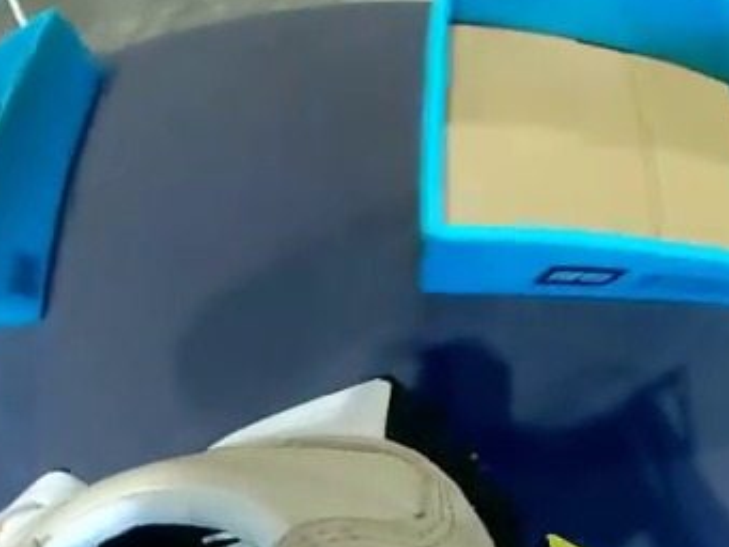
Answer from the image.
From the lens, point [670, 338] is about 33 centimetres away.
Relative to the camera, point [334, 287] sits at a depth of 37 centimetres.
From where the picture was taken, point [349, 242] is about 38 centimetres away.
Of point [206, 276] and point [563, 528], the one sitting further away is point [206, 276].
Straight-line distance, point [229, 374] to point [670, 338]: 39 centimetres.
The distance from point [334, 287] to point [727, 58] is 49 centimetres.
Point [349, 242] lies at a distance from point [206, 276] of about 13 centimetres.
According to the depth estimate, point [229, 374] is 36 centimetres from the camera.
